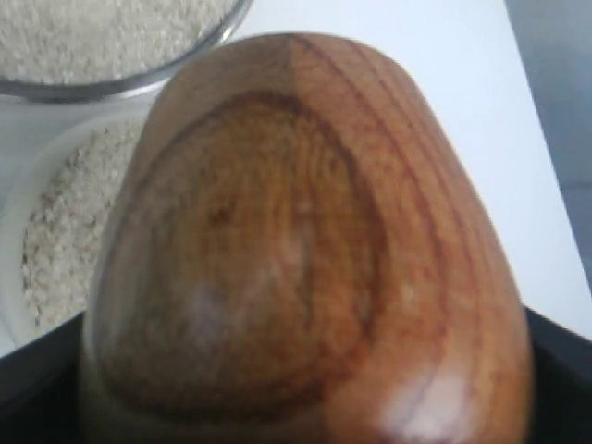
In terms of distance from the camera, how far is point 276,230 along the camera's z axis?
6.5 cm

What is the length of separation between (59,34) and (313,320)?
208mm

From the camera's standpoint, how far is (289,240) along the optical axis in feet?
0.210

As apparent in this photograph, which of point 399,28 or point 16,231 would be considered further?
point 399,28

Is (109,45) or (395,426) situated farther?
(109,45)

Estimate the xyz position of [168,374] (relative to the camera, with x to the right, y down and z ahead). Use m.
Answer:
(-0.017, 0.023, 0.063)

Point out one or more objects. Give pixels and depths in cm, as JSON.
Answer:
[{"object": "bowl", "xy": [26, 190], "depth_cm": 18.0}]

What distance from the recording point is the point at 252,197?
67 millimetres

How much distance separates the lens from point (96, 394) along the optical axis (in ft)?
0.229

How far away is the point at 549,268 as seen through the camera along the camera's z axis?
1.303ft

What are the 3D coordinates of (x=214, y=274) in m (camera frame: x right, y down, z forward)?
(-0.011, 0.010, 0.063)

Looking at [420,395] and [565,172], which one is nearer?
[420,395]

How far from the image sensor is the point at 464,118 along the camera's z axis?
365 mm

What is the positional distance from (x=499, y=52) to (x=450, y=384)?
39.3cm

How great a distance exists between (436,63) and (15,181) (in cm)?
29.4

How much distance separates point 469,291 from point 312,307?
0.026m

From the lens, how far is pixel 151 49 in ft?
0.741

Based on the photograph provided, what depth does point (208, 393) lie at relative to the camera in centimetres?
6.0
